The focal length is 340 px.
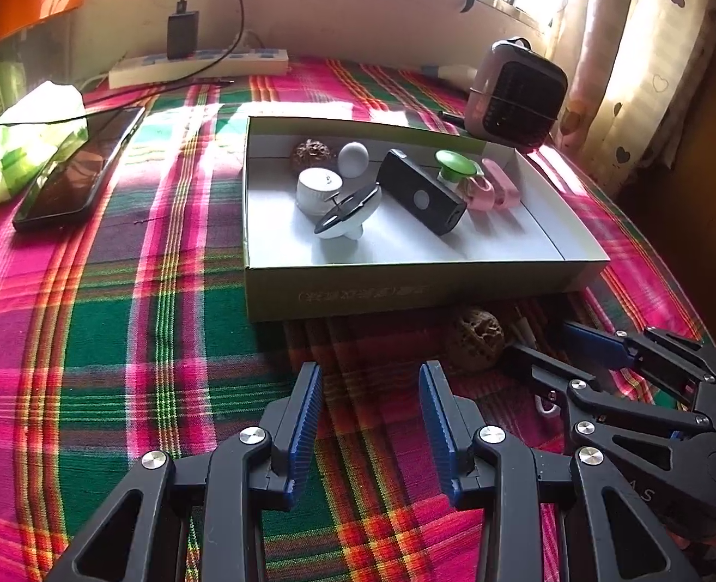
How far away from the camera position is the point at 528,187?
0.268 metres

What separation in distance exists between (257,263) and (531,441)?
0.165 metres

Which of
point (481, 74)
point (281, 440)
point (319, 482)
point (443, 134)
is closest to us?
point (281, 440)

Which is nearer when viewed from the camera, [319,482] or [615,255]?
[319,482]

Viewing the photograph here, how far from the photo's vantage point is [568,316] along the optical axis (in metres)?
0.201

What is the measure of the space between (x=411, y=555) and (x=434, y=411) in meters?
0.066

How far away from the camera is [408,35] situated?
0.475 m

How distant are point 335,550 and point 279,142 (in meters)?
0.241

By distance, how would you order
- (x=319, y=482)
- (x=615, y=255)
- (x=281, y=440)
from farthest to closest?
1. (x=615, y=255)
2. (x=319, y=482)
3. (x=281, y=440)

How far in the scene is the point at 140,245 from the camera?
0.161 metres

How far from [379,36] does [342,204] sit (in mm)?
501

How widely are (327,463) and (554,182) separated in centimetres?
40.3

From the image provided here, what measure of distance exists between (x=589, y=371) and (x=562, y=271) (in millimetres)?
68

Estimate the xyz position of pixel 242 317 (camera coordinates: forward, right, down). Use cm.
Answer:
(15.0, -5.4, 1.2)

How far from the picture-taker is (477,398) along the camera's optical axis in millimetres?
148

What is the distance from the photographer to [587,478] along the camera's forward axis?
0.180ft

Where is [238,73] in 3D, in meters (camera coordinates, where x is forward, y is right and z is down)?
(0.352, -0.159, -0.282)

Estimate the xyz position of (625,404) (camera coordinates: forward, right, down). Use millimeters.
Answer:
(96, 105, 46)

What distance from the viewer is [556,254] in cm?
24.0

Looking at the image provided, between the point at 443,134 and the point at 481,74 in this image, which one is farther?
the point at 481,74

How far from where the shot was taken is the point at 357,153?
0.221 metres

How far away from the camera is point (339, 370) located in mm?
144

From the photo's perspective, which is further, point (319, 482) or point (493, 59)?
point (493, 59)
